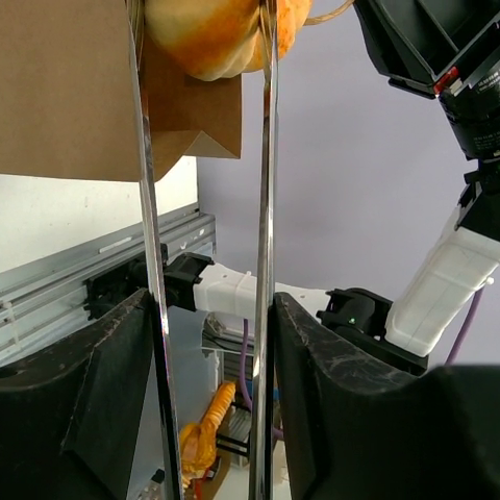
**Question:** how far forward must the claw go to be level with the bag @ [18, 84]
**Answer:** 11.5 centimetres

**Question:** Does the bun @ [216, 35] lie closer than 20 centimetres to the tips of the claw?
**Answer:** yes

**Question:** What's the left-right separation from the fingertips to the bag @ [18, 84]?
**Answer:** left by 10.2 centimetres

